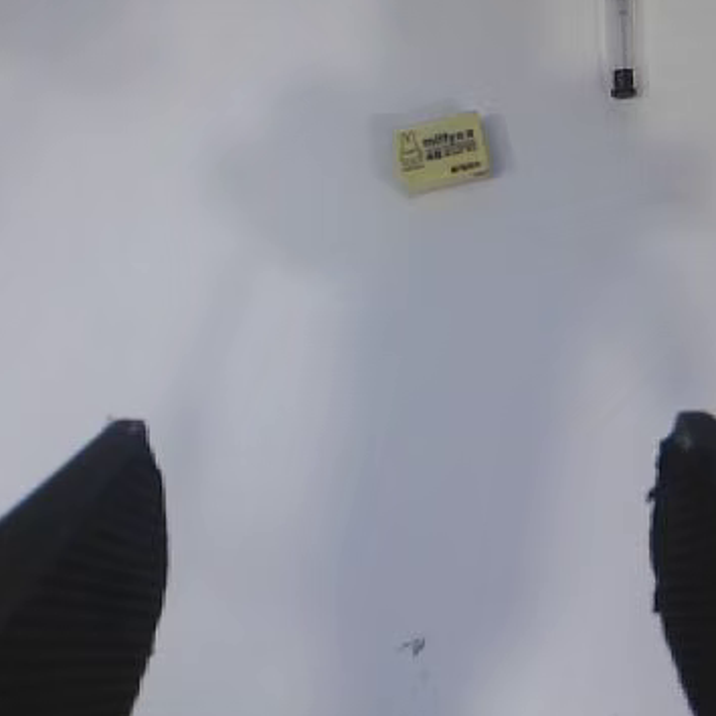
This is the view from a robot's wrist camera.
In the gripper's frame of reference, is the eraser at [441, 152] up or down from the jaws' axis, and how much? It's 4.0cm down in the gripper's frame.
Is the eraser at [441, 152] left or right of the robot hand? Easy: right.
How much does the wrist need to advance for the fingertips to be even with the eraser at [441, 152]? 22.0cm in the pointing direction.
